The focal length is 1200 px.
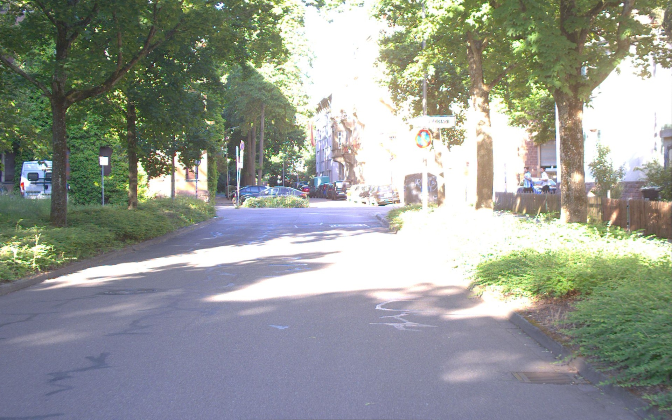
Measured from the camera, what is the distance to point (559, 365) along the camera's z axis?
10.5 metres

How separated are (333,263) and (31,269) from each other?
6.33 m

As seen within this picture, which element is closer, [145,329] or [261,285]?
[145,329]

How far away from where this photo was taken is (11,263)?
63.5 feet

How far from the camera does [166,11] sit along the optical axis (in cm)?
2739

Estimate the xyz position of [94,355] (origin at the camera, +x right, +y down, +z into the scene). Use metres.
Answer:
(-2.19, 1.37, 10.99)

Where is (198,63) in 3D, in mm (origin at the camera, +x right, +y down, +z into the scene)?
(-4332, -4531, 38551)

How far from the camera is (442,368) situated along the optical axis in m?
10.2

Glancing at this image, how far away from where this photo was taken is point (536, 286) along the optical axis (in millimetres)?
14704

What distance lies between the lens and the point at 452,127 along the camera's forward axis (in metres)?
35.6

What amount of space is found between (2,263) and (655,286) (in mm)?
11041

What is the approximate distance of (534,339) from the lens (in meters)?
12.4

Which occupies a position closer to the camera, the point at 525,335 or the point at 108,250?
the point at 525,335

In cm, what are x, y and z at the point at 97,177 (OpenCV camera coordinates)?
(-1433, -171, 7274)

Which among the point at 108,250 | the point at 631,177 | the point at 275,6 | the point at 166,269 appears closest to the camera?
the point at 166,269

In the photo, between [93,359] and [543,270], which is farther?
[543,270]

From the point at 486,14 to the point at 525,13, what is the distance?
3.47 ft

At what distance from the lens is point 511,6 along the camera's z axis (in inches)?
732

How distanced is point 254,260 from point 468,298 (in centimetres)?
884

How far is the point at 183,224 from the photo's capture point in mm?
38710

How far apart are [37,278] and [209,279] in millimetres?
2832

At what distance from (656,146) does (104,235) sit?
25683mm

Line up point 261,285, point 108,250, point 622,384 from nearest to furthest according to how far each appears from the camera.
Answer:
1. point 622,384
2. point 261,285
3. point 108,250
